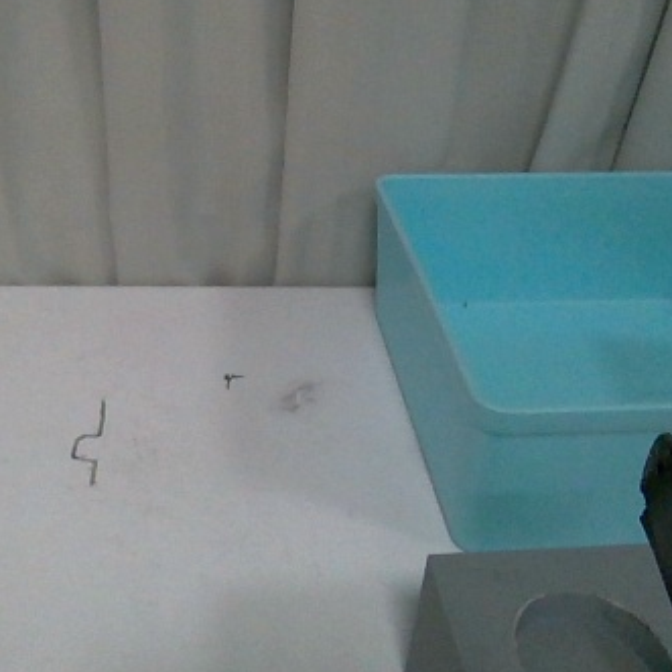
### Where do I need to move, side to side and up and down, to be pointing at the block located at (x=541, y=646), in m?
0.100 metres to the right and 0.179 metres down

